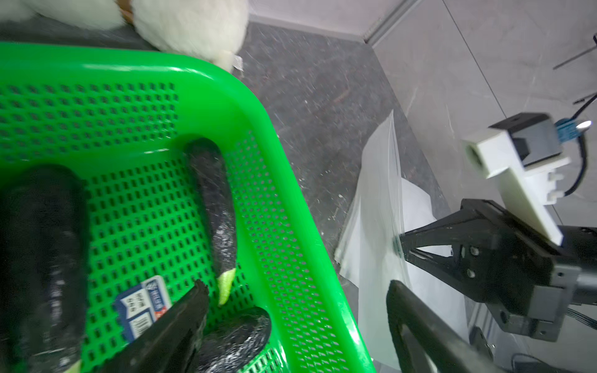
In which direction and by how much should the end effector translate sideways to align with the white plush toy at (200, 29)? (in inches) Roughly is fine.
left by 4 inches
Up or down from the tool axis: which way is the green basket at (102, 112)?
up
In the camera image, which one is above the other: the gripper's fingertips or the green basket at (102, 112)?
the green basket at (102, 112)
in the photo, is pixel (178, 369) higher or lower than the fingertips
lower
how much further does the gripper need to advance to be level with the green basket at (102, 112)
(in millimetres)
113 millimetres
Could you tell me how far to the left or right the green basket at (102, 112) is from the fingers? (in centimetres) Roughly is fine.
left by 16 centimetres
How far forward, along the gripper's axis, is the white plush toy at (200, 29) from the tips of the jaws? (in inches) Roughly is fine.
9 inches
